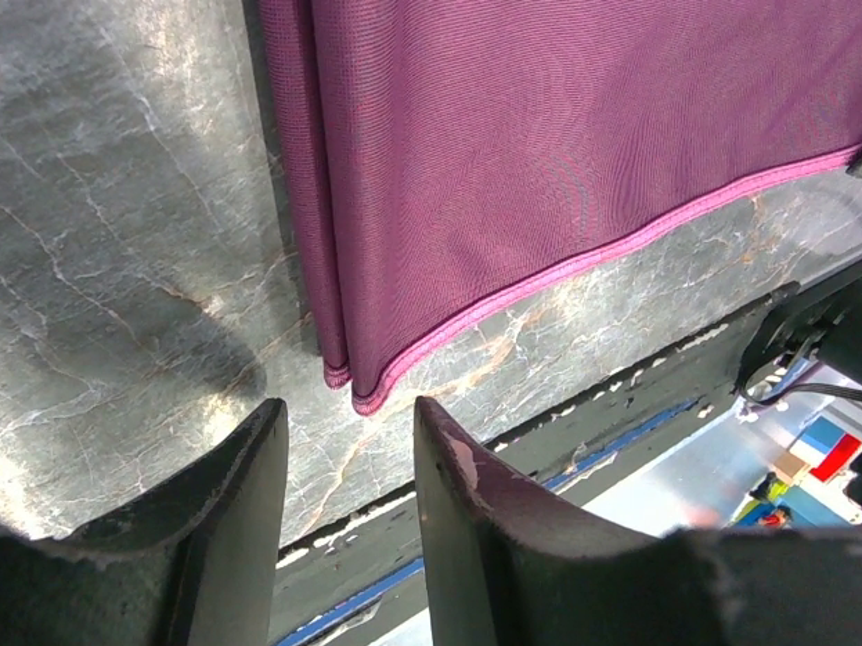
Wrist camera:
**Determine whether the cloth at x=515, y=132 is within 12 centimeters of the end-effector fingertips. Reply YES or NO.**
YES

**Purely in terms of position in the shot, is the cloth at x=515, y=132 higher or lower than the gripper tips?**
higher

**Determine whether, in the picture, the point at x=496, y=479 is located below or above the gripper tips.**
below

